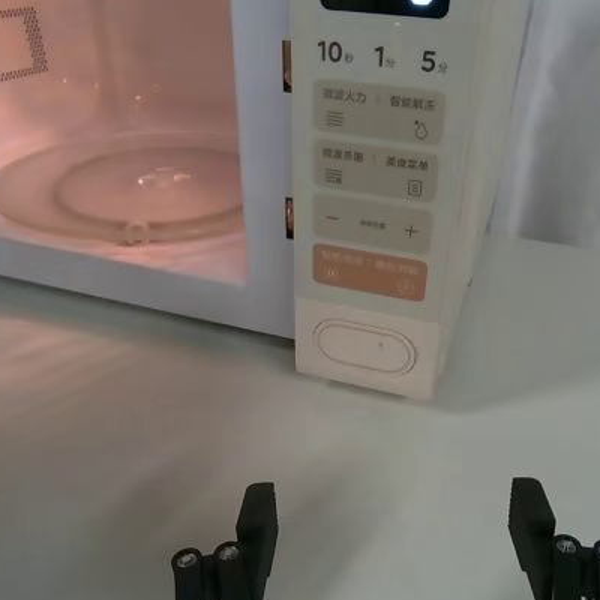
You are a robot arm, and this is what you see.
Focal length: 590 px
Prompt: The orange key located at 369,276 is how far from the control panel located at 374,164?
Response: ~0.058 m

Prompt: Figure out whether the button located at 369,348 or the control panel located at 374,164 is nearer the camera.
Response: the control panel

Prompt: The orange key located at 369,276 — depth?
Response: ~0.297 m

